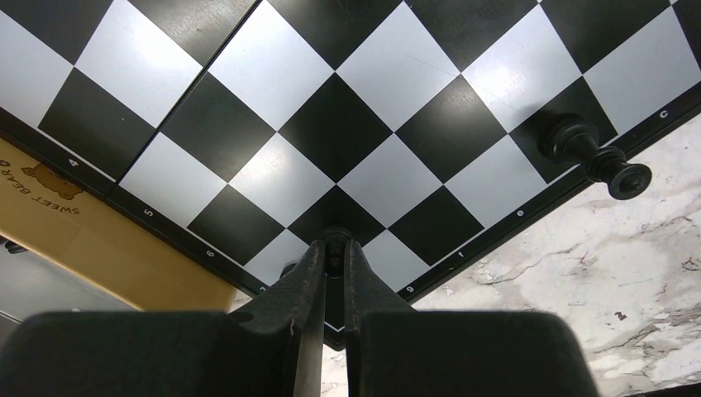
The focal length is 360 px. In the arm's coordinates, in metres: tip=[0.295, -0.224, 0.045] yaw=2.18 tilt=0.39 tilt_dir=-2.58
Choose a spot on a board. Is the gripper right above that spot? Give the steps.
Board: pixel (264, 121)
Spot straight below the gripper: (336, 231)
Gap right in the picture ≈ -0.026 m
Gap up in the picture ≈ 0.050 m
Picture right, in the arm's axes = (cos(yaw), sin(yaw)) = (cos(2.18), sin(2.18)) = (-0.572, 0.820)
Picture up, in the arm's axes = (-sin(yaw), cos(yaw)) = (-0.820, -0.572)
Move = gap right * picture right + gap up * picture up = -0.026 * (-0.572, 0.820) + 0.050 * (-0.820, -0.572) = (-0.026, -0.050) m
New position = tip + move = (0.295, -0.224) + (-0.026, -0.050) = (0.269, -0.274) m
Distance to move = sqrt((-0.026)^2 + (-0.050)^2) = 0.056 m
Lined up (within 0.02 m)? 0.056 >= 0.02, so no
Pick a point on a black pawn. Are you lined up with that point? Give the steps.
Black pawn: pixel (570, 148)
Spot straight below the gripper: (336, 231)
Gap right in the picture ≈ 0.086 m
Gap up in the picture ≈ 0.043 m
Picture right, in the arm's axes = (cos(yaw), sin(yaw)) = (cos(2.18), sin(2.18)) = (-0.572, 0.820)
Picture up, in the arm's axes = (-sin(yaw), cos(yaw)) = (-0.820, -0.572)
Move = gap right * picture right + gap up * picture up = 0.086 * (-0.572, 0.820) + 0.043 * (-0.820, -0.572) = (-0.084, 0.046) m
New position = tip + move = (0.295, -0.224) + (-0.084, 0.046) = (0.211, -0.178) m
Distance to move = sqrt((-0.084)^2 + 0.046^2) = 0.096 m
Lined up (within 0.02 m)? 0.096 >= 0.02, so no
